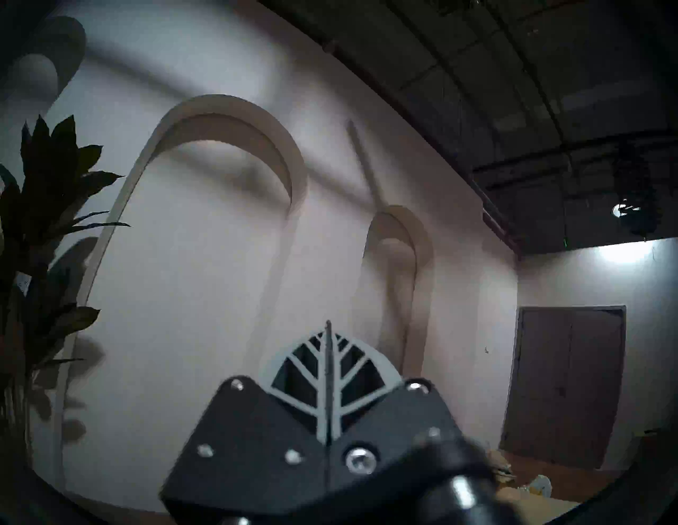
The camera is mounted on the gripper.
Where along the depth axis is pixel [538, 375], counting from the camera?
Depth: 3.19 m.
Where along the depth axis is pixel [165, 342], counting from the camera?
Depth: 1.12 m.
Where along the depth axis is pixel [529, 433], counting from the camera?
Depth: 2.92 m.
